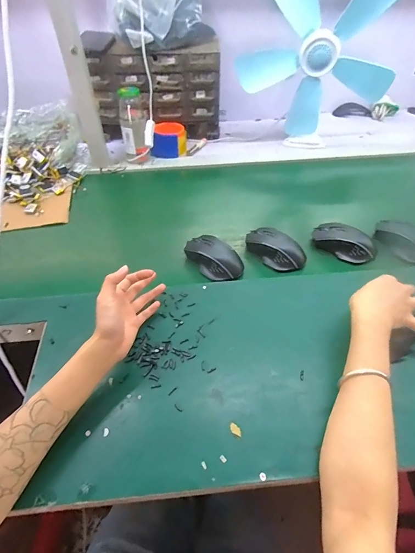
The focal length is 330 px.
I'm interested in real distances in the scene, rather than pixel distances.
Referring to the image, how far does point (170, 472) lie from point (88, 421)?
12.5cm

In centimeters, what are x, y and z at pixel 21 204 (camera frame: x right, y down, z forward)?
(-41.6, -16.1, 72.8)

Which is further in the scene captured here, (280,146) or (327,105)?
(327,105)

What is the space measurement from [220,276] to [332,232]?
0.758 ft

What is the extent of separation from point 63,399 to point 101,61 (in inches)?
30.11

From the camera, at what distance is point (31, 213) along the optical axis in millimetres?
716

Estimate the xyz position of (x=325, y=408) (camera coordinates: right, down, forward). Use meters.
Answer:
(0.151, 0.168, 0.415)

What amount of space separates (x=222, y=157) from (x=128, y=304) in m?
0.557

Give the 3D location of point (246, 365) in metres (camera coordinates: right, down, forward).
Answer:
(0.055, 0.127, 0.467)

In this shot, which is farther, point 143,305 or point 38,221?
point 38,221

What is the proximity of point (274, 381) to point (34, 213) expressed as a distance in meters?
0.611

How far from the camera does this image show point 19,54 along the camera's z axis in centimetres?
106.0

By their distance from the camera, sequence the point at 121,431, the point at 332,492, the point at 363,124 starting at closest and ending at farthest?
the point at 332,492 → the point at 121,431 → the point at 363,124

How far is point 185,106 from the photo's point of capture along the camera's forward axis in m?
0.837

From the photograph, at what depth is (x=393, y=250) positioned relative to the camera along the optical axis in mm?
603

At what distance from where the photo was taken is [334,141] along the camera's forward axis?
882mm

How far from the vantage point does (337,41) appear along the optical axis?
0.690 metres

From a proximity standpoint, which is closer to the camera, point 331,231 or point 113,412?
point 113,412

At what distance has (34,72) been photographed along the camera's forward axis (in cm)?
116.7

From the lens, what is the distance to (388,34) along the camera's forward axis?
0.921m

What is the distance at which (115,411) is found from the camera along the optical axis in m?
0.424

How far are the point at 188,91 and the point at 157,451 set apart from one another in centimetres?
79.3

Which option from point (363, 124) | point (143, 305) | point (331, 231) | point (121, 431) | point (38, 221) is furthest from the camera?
point (363, 124)
